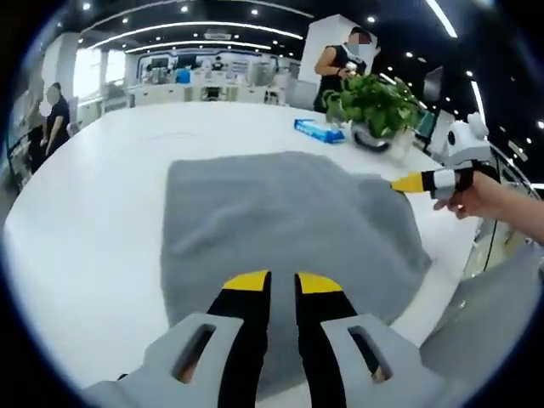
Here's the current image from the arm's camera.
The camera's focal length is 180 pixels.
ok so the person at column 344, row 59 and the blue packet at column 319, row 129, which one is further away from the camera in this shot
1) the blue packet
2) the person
2
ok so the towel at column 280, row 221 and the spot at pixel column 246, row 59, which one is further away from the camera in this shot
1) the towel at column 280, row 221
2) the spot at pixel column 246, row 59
2
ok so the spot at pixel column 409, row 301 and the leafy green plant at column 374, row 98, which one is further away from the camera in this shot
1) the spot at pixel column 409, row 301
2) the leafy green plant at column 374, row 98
2
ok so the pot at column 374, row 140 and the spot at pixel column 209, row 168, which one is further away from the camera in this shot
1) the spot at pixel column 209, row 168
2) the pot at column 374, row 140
2
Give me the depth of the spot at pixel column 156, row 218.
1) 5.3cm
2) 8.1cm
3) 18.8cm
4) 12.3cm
3
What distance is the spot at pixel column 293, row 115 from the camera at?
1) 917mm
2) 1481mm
1
